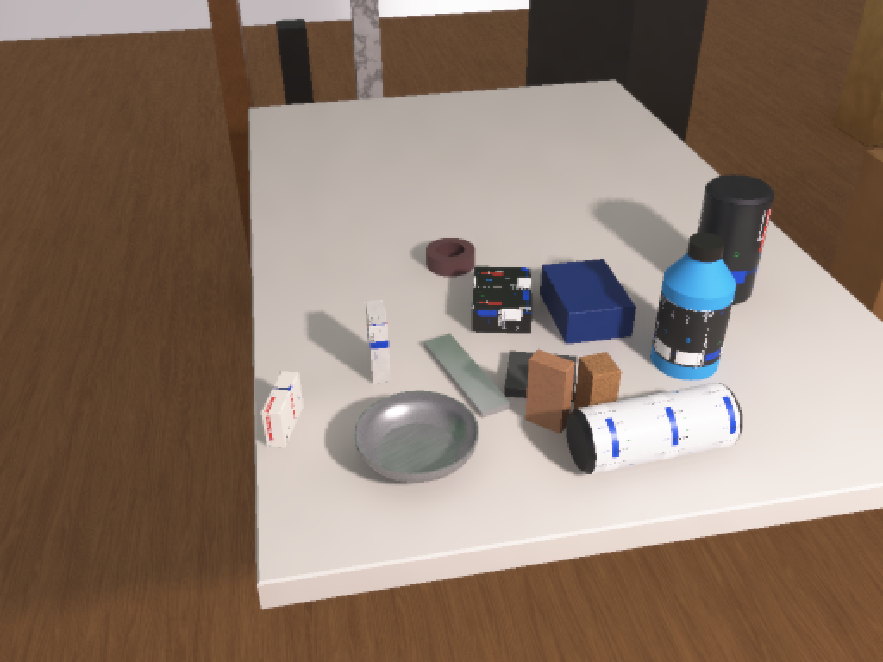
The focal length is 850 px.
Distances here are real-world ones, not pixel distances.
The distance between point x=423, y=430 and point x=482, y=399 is 0.065 m.
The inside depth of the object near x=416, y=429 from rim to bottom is 0.022 m.
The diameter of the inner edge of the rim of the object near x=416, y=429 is 0.098 m.
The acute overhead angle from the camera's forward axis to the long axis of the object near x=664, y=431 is 76°.
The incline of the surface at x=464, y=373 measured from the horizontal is 1°.
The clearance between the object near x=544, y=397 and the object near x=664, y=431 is 0.013 m.
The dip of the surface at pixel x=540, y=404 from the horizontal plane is 90°.
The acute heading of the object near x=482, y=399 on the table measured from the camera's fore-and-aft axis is 26°.
